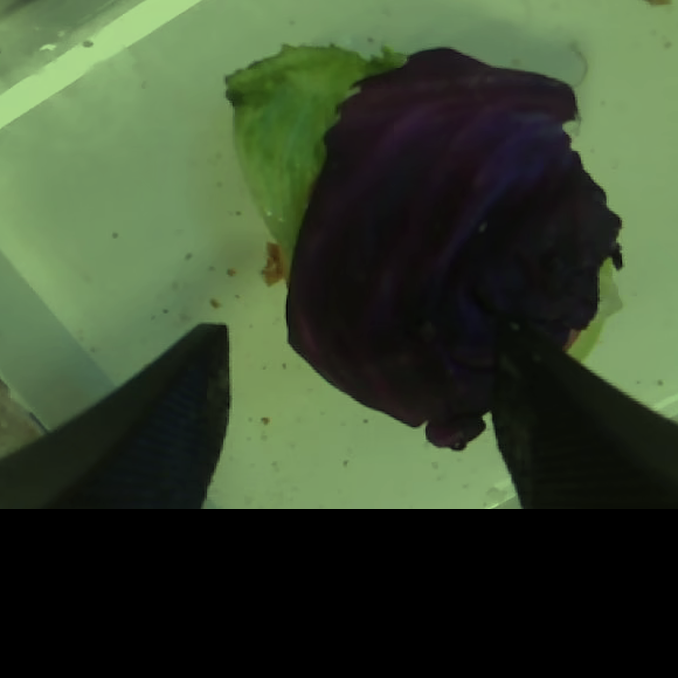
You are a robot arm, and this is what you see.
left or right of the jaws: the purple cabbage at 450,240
right

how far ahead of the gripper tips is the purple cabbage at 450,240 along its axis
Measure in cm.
1.6

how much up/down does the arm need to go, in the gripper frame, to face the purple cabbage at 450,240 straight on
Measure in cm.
2.1 up

